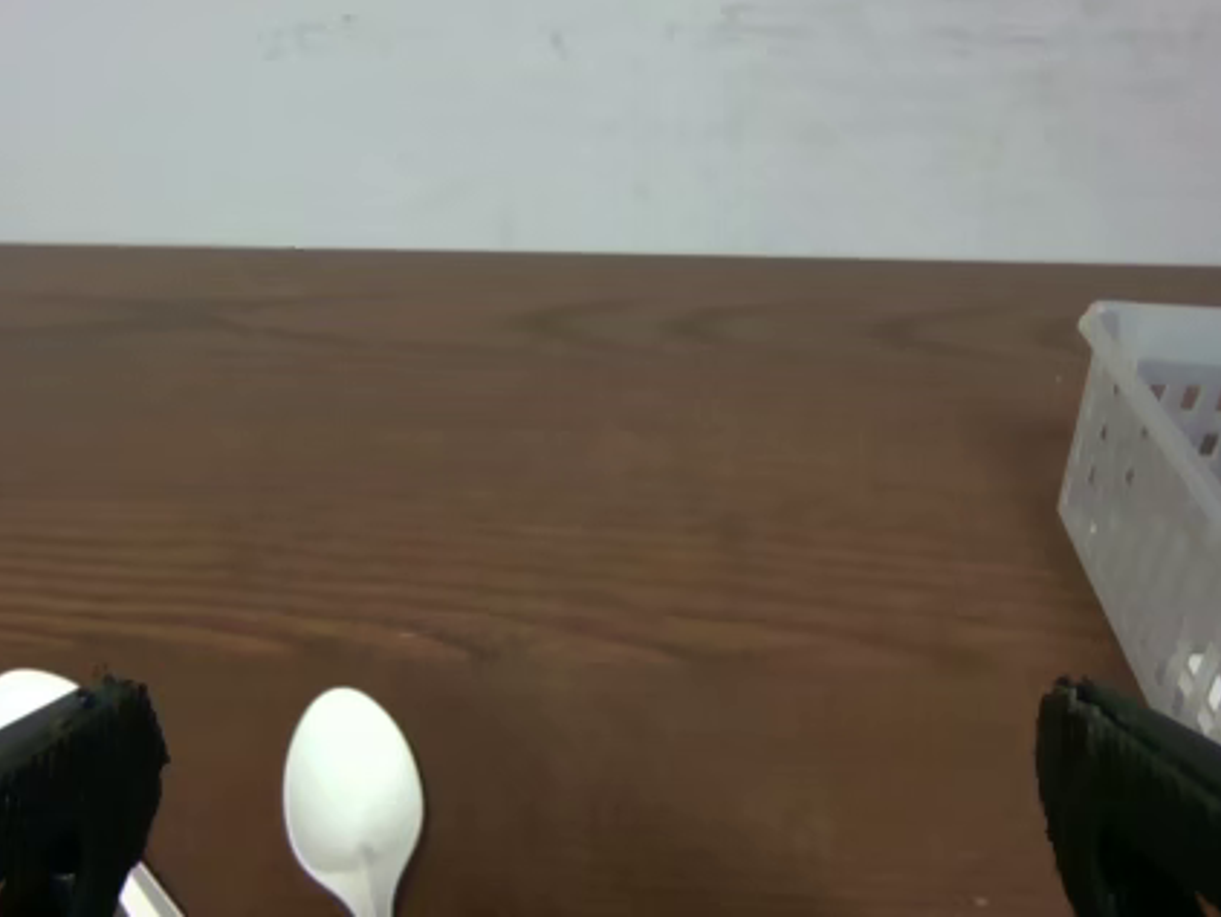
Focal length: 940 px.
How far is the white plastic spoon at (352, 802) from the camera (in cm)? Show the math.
True size ≈ 4.0 cm
Edges: (284, 802), (423, 802)
Apparent size = 423 − 284 = 139 px
Distance from the camera = focal length × true size / apparent size = 940 × 4.0 / 139 = 27.1 cm
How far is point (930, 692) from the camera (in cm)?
31.1
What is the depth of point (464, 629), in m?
0.332
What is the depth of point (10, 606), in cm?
33.7
